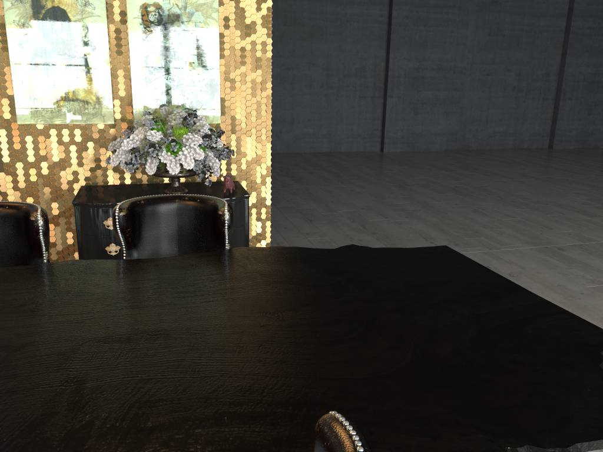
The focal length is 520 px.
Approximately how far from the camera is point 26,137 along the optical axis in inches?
162

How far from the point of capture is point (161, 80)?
13.9ft

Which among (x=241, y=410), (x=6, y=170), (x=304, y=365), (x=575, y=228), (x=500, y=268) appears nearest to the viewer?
(x=241, y=410)

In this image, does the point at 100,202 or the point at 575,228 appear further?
the point at 575,228

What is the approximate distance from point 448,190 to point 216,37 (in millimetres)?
4882

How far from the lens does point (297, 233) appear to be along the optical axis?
5.64 m

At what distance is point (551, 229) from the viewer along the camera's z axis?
6034 millimetres

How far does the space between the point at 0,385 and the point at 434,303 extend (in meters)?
1.23

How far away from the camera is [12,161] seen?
4.13 meters

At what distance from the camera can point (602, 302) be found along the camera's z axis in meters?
4.02

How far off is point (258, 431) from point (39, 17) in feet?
12.9

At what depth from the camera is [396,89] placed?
39.0ft

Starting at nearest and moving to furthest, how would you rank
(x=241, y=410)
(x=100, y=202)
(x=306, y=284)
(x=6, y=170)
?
(x=241, y=410) → (x=306, y=284) → (x=100, y=202) → (x=6, y=170)

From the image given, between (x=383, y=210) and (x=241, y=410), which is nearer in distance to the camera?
(x=241, y=410)

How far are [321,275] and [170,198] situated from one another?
84 cm

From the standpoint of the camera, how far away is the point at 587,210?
22.9ft

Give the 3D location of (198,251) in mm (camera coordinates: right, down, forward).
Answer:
(-464, 136, 2344)

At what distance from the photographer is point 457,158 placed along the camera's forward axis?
11459 mm

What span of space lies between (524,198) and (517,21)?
6864mm

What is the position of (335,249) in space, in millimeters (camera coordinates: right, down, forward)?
(144, 121, 2213)

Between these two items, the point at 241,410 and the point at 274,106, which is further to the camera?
the point at 274,106

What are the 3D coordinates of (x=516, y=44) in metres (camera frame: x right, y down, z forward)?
(5.19, -4.27, 12.64)

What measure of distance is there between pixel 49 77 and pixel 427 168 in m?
7.45
